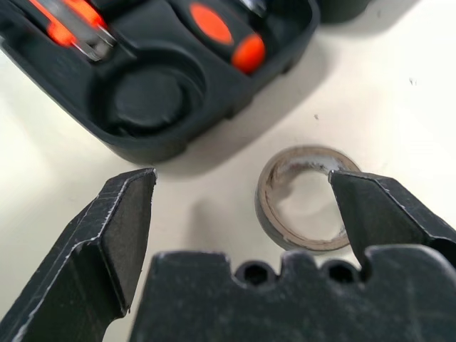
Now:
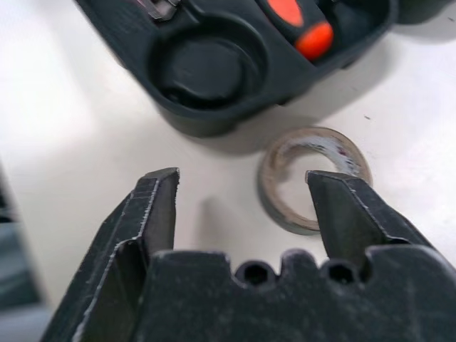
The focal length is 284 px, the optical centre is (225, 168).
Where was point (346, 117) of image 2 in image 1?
[295, 120]
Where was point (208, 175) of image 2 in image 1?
[167, 201]
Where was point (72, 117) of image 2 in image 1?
[25, 169]
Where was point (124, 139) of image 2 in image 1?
[79, 180]
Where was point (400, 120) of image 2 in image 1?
[348, 112]
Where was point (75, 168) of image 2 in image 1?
[33, 218]
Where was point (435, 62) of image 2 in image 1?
[370, 54]
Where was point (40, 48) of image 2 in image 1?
out of view
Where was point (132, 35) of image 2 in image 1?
[71, 80]
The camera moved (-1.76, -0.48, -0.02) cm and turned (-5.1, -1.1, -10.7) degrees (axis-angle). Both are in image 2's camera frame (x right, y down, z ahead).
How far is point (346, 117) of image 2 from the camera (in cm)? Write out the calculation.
Match in image 1: (295, 120)
Lens distortion: small
With the camera's turn undone = (295, 120) rotated by (5.1, 1.1, 10.7) degrees = (312, 108)
Parallax in x = 312 - 346 = -34 px
Pixels from centre = 312 - 225 = 87 px
Depth = (focal length * move right - pixels from centre * move ahead) / parallax = (284 * (-1.76) - 87 * (-0.02)) / (-34) = (-499.84 - (-1.74)) / (-34) = -498.1 / (-34) = 14.7 cm
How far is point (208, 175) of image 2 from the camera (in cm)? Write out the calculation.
Match in image 1: (167, 201)
Lens distortion: small
With the camera's turn undone = (167, 201) rotated by (5.1, 1.1, 10.7) degrees = (170, 165)
Parallax in x = 170 - 208 = -38 px
Pixels from centre = 170 - 225 = -55 px
Depth = (focal length * move right - pixels from centre * move ahead) / parallax = (284 * (-1.76) - (-55) * (-0.02)) / (-38) = (-499.84 - 1.1) / (-38) = -500.94 / (-38) = 13.2 cm
